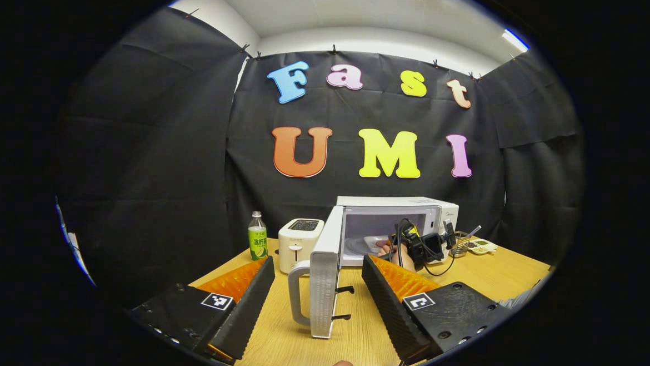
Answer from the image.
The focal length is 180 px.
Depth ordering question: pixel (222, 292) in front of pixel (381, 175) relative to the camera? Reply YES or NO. YES
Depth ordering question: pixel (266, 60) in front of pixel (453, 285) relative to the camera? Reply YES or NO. NO
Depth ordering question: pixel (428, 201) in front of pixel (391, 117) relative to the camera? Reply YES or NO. YES
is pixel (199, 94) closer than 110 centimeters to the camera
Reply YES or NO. YES
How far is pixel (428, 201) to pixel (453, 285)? 57.6 centimeters
